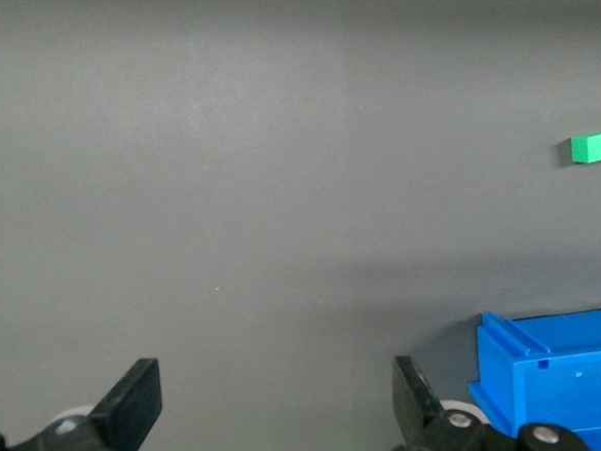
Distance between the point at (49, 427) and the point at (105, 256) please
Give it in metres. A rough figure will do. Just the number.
0.54
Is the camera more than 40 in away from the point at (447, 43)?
no
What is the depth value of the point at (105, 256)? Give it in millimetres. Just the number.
599
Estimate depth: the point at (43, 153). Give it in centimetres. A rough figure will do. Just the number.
58
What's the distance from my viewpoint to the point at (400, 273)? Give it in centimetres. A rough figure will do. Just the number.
60
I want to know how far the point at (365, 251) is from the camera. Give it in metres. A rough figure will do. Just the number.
0.59
